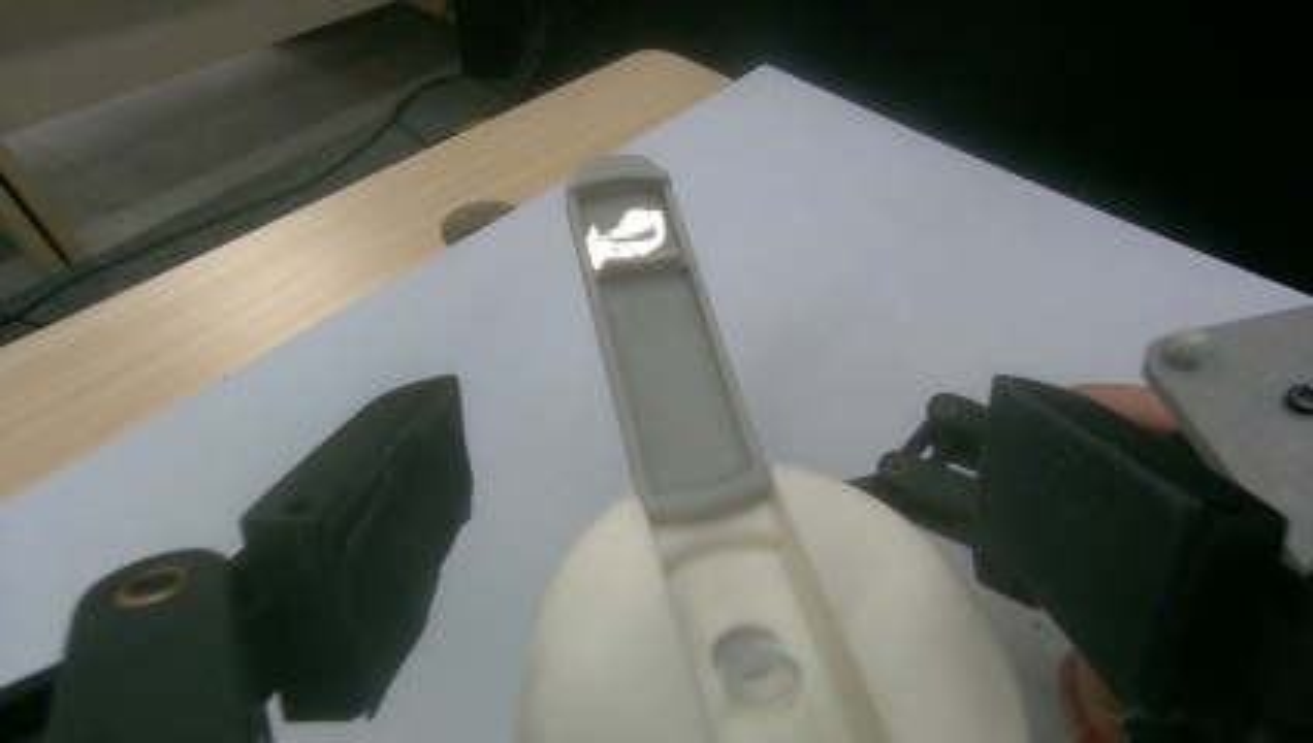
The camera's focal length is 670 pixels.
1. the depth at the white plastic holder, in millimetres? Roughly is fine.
117 mm.
